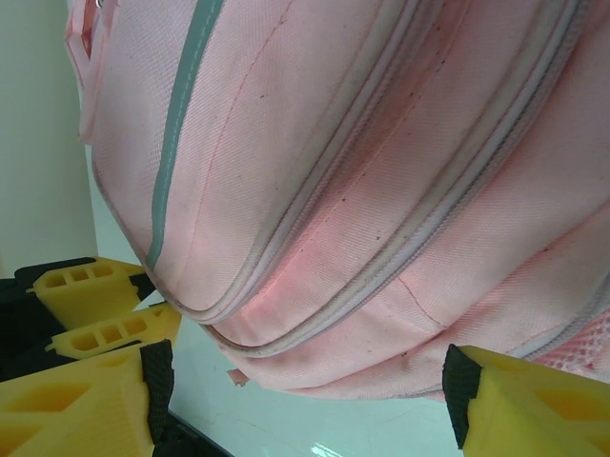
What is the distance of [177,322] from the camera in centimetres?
21.3

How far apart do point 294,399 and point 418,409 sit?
12.3 centimetres

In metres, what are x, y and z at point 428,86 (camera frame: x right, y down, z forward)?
(0.039, -0.044, 0.116)

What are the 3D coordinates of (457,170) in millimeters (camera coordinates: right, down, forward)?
(47, -18, 114)

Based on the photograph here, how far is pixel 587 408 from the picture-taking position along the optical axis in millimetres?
66

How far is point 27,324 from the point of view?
19.4cm

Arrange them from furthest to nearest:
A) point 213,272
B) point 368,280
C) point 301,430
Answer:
1. point 301,430
2. point 213,272
3. point 368,280

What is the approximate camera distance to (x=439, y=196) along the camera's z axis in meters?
0.12

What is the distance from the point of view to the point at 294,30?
0.381 ft

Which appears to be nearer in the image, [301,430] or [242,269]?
[242,269]

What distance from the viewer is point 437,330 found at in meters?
0.14

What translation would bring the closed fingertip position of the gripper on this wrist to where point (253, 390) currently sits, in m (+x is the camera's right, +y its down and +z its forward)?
(-0.051, 0.128, 0.277)

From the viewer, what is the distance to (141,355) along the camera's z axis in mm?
81

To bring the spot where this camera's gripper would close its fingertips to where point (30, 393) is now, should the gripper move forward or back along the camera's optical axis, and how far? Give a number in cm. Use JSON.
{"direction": "back", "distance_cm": 2.7}

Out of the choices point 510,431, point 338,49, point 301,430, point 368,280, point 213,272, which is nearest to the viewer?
point 510,431

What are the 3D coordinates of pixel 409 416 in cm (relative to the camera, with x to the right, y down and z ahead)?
(7.2, 12.7, 25.2)

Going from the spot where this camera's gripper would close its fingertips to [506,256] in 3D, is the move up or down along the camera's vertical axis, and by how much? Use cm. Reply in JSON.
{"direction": "up", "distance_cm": 2.4}

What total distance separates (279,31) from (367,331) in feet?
0.39

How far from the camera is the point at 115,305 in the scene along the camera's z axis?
8.81 inches

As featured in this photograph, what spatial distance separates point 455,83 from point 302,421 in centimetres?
30.6

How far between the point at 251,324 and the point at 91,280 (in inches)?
3.86

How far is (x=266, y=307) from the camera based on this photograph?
0.581 feet

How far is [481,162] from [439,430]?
0.649ft

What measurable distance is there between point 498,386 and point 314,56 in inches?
3.93

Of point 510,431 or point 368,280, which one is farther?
point 368,280

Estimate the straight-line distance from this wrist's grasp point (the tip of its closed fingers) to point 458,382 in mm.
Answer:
36
